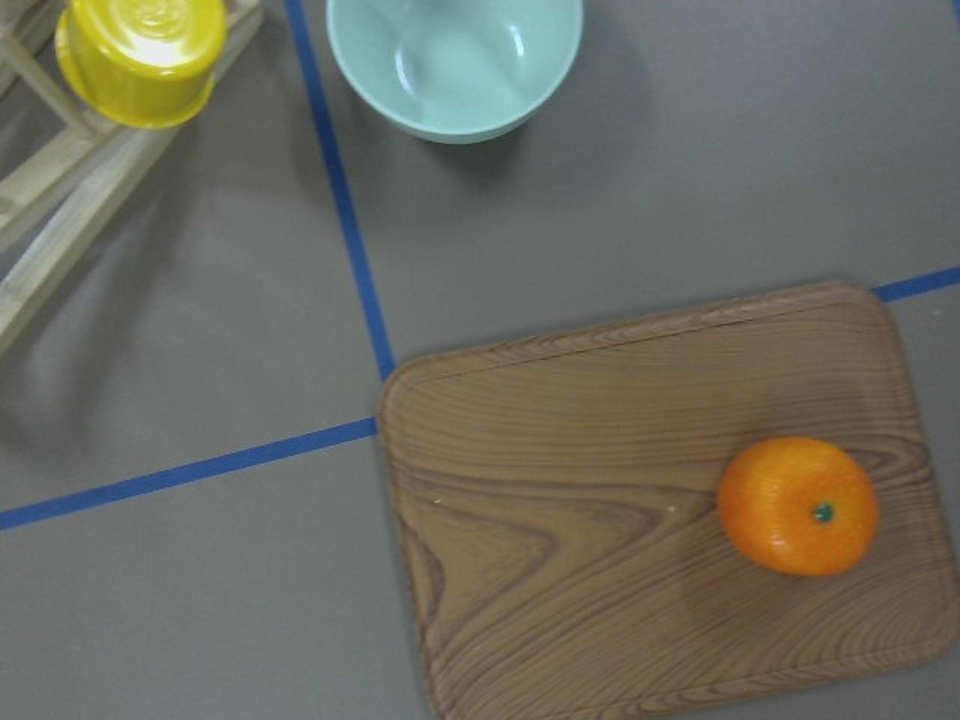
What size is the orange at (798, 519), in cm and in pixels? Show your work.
True span ~ 7.1 cm
Edge pixels: (798, 437), (798, 575)
Span in the image = 575 - 437 = 138 px
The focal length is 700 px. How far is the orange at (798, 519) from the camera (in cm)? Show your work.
Distance from the camera = focal length * true span / span in the image = 700 * 7.1 / 138 = 36.0 cm
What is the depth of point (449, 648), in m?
0.384
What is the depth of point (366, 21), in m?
0.398
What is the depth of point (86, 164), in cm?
36.9
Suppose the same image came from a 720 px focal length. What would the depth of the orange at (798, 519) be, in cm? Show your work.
Distance from the camera = focal length * true span / span in the image = 720 * 7.1 / 138 = 37.0 cm
